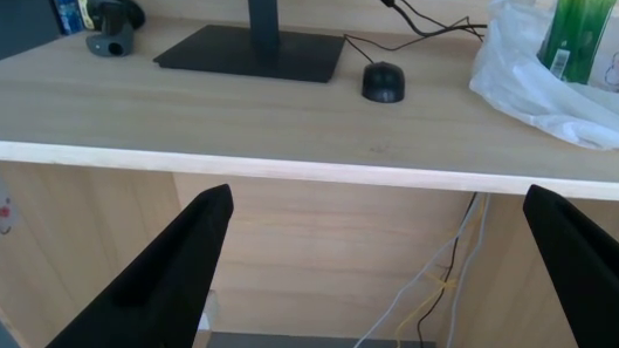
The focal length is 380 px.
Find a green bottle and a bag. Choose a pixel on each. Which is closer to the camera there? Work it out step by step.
Green bottle: at (576, 36), depth ≈ 41.4 cm
Bag: at (587, 94), depth ≈ 34.5 cm
Depths: 34.5 < 41.4
Answer: bag
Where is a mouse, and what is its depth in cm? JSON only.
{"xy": [384, 81], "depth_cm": 41.7}
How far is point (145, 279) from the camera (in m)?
0.085
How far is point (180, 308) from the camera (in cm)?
8.8
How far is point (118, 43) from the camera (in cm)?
47.0
